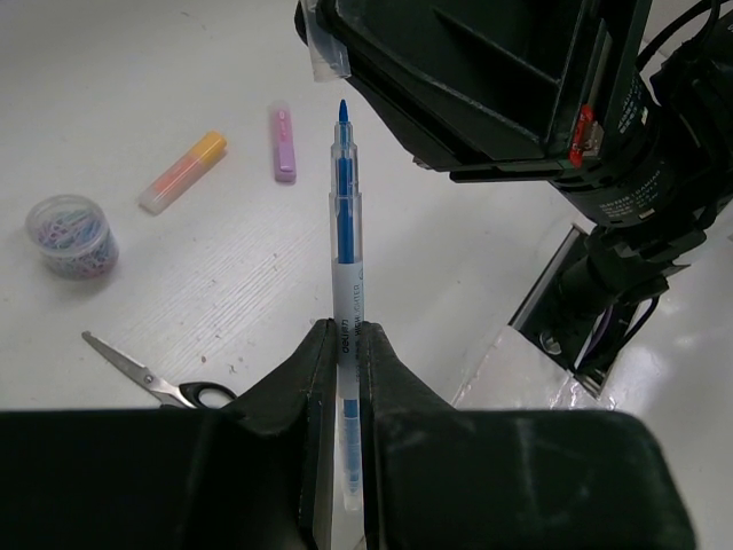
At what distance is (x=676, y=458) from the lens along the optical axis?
490 millimetres

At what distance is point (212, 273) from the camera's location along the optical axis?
0.443 m

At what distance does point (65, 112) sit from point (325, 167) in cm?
28.6

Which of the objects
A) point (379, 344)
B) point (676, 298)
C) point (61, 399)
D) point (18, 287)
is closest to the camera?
point (379, 344)

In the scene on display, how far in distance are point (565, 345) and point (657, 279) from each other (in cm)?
12.7

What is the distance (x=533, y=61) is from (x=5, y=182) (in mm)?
492

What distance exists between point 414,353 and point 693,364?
1.231 feet

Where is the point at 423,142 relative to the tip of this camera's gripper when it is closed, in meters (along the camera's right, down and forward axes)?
(0.025, -0.066, 0.010)

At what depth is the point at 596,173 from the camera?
0.197 metres

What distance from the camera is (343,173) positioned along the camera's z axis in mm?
127

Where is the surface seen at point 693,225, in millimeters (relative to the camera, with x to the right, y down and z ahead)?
(177, -31, 242)

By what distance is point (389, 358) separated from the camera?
0.351 feet

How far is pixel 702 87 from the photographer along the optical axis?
18.8cm

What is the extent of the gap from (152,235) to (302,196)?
164 millimetres

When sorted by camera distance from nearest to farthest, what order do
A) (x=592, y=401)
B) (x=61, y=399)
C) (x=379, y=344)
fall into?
(x=379, y=344), (x=61, y=399), (x=592, y=401)

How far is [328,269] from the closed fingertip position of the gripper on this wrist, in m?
0.334

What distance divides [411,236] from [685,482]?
40.1 cm

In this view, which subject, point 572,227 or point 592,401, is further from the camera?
point 572,227

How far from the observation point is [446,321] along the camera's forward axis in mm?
492

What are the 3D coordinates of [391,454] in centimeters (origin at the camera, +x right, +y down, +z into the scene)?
(0.2, 1.3, 3.2)

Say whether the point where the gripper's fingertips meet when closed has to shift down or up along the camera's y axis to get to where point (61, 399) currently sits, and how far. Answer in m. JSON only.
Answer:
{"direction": "down", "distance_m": 0.080}

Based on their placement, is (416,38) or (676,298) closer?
(416,38)

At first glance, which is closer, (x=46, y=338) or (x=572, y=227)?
(x=46, y=338)

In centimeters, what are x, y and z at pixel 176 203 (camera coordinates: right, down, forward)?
(-20.1, -8.2, 46.6)

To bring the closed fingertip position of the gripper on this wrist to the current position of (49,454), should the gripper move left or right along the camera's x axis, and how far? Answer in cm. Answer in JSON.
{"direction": "left", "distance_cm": 1.7}

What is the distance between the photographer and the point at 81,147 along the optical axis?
1.527 ft

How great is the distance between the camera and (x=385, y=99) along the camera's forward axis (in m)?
0.138
